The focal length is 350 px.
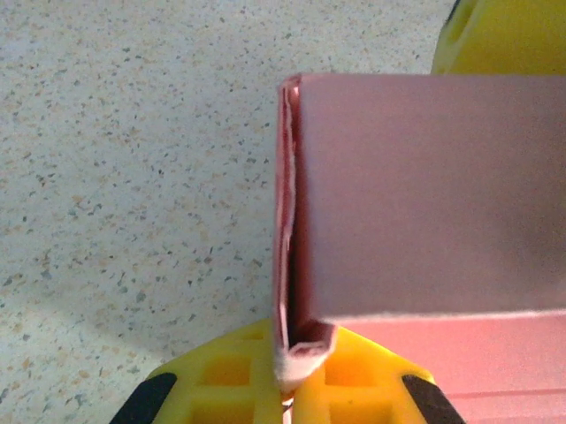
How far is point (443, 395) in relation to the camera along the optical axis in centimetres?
5.8

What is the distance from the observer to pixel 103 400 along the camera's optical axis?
0.112 meters

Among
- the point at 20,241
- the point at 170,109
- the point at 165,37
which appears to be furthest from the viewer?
the point at 165,37

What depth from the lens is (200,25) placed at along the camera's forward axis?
0.229 meters

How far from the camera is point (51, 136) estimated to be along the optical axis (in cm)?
16.0

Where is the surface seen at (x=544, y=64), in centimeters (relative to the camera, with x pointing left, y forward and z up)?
(-5.5, 7.2, 3.1)

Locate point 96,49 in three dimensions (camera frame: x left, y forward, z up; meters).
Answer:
(0.108, 0.197, 0.093)

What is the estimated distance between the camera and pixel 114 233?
142 millimetres

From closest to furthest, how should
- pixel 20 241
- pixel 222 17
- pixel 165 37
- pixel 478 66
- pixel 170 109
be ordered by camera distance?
pixel 478 66
pixel 20 241
pixel 170 109
pixel 165 37
pixel 222 17

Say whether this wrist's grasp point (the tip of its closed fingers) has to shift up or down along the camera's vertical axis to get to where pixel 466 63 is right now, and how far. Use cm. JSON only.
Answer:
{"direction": "up", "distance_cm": 6.7}

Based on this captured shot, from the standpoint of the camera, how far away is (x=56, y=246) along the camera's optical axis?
13.4 centimetres

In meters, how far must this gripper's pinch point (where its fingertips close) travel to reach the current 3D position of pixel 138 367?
0.061

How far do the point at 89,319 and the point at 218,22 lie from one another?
20.4 cm

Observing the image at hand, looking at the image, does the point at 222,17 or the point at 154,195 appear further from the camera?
the point at 222,17

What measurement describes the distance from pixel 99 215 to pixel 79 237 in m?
0.012

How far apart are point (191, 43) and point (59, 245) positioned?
14.8cm

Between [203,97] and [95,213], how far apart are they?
88 mm

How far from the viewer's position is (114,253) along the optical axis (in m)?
0.138

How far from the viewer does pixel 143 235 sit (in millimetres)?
144

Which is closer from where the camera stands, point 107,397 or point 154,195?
point 107,397

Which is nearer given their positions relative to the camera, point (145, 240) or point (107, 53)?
point (145, 240)

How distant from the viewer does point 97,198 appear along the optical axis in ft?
0.489

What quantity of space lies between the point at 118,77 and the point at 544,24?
0.626ft

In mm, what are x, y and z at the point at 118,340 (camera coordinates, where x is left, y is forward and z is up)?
(59, 122, -46)

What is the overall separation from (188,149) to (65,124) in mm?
60

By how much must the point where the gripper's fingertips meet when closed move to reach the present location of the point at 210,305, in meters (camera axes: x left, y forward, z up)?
(0.030, 0.042, -0.003)

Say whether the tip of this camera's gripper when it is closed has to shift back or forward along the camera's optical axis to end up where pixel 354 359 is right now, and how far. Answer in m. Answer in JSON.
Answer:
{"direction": "back", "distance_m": 0.022}
